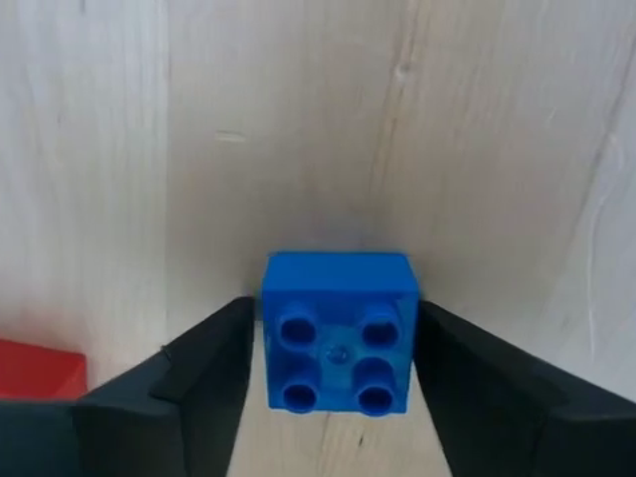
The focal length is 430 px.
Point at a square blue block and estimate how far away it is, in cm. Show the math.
Pixel: (337, 336)
Edge pixels: (337, 411), (340, 252)
Size in pixels = √((340 - 337)² + (411 - 252)²) = 159 px
True size ≈ 3.5 cm
Distance from the camera = focal length · true size / size in pixels = 430 · 3.5 / 159 = 9.5 cm
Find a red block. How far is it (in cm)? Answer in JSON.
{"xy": [3, 368], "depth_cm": 11.1}
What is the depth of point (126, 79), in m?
0.091
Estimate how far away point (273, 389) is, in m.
0.092
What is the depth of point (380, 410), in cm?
9.0
